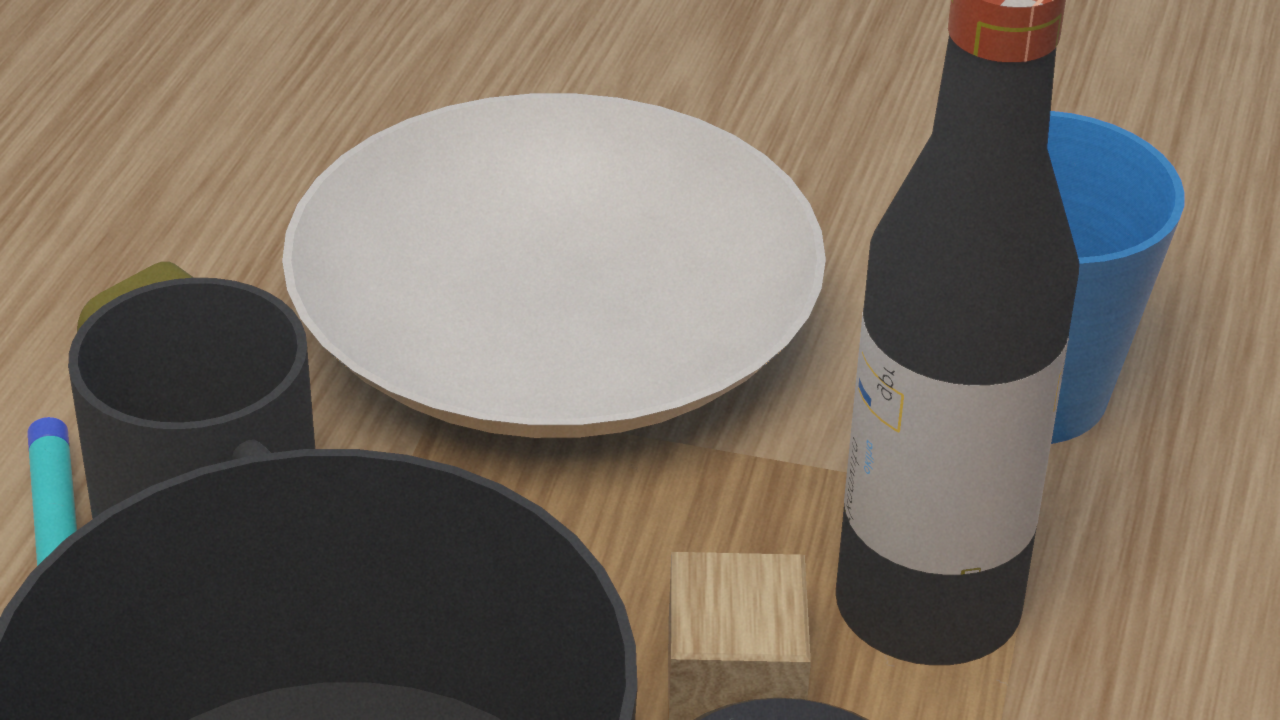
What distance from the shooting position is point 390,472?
73.1 centimetres

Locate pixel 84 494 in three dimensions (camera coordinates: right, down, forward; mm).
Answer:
(-184, 45, 854)

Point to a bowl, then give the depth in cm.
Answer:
[554, 263], 94.6 cm

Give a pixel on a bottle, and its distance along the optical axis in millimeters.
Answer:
[961, 354], 720 millimeters

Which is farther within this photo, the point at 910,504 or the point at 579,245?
the point at 579,245

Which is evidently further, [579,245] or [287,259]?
[579,245]

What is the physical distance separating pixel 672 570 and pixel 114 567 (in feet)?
0.554

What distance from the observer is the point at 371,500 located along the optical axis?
73.8 centimetres

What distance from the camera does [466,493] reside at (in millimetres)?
726

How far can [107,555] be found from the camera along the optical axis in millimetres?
713

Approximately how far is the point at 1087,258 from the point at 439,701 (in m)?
0.247

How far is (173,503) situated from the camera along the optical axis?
0.721 metres

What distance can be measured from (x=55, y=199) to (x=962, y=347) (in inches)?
16.16

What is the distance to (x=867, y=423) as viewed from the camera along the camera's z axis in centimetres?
75.9

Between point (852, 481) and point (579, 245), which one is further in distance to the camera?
point (579, 245)

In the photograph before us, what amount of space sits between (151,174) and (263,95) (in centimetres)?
6.6

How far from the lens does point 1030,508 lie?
77.4cm

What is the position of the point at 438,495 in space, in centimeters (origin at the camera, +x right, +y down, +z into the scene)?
(-5.7, 3.9, 73.1)

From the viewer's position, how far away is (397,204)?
37.22 inches
